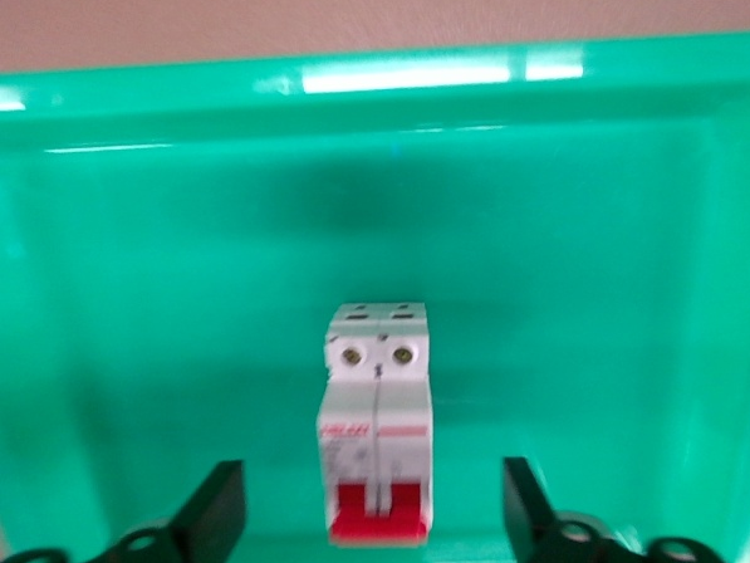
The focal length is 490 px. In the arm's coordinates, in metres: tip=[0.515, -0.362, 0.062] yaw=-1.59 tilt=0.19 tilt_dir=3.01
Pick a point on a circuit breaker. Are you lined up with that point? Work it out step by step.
Circuit breaker: pixel (378, 425)
Where the gripper would land: (372, 471)
Error right in the image ~ 0.003 m
Error up in the image ~ 0.020 m
Image right, in the arm's axes = (cos(yaw), sin(yaw)) = (cos(-1.59), sin(-1.59)) = (-0.019, -1.000)
Image up, in the arm's axes = (-sin(yaw), cos(yaw)) = (1.000, -0.019)
Move = error right * image right + error up * image up = 0.003 * (-0.019, -1.000) + 0.020 * (1.000, -0.019) = (0.020, -0.003) m
Goal = tip + move = (0.515, -0.362) + (0.020, -0.003) = (0.535, -0.365) m
Length of the move = sqrt(0.020**2 + (-0.003)**2) = 0.02022 m
Lined up (within 0.02 m)? 0.02022 >= 0.02, so no
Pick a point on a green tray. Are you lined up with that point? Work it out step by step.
Green tray: pixel (628, 243)
Where the gripper would land: (372, 471)
Error right in the image ~ 0.105 m
Error up in the image ~ 0.064 m
Image right, in the arm's axes = (cos(yaw), sin(yaw)) = (cos(-1.59), sin(-1.59)) = (-0.019, -1.000)
Image up, in the arm's axes = (-sin(yaw), cos(yaw)) = (1.000, -0.019)
Move = error right * image right + error up * image up = 0.105 * (-0.019, -1.000) + 0.064 * (1.000, -0.019) = (0.062, -0.106) m
Goal = tip + move = (0.515, -0.362) + (0.062, -0.106) = (0.577, -0.468) m
Length of the move = sqrt(0.062**2 + (-0.106)**2) = 0.123 m
Lined up (within 0.02 m)? 0.123 >= 0.02, so no
